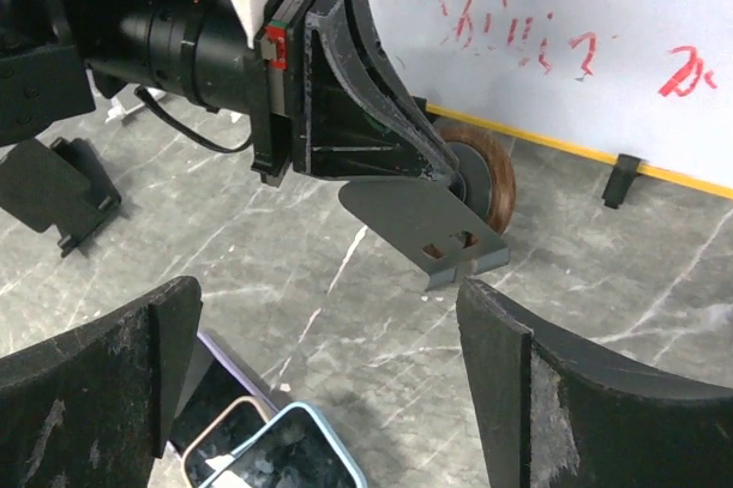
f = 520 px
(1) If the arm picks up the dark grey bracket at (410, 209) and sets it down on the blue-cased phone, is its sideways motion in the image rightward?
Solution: no
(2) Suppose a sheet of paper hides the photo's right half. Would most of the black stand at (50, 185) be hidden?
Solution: no
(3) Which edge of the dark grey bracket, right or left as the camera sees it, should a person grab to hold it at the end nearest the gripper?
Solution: left
